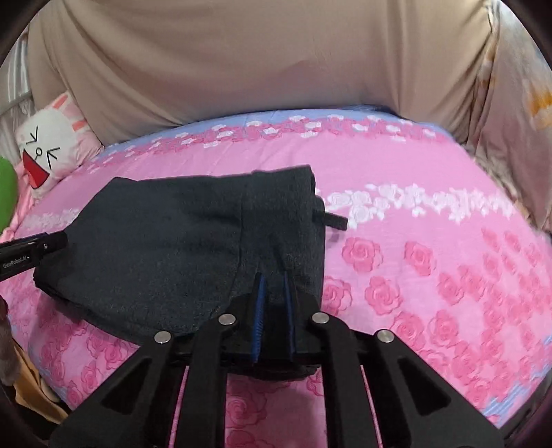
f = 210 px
Prompt: So how far away from us is the surface at 280,274 in this picture (cm)? Tell me briefly.
Response: About 13.0 cm from the camera.

Prompt: Compute the norm of the vector from the surface at 232,334 to the surface at 399,186. Give it in cm. Tell me briefly.
Response: 26.1 cm

Prompt: Estimate depth: the surface at 387,286. Give it in cm. Answer in a sentence.
Response: The camera is 14.4 cm from the surface at 387,286.

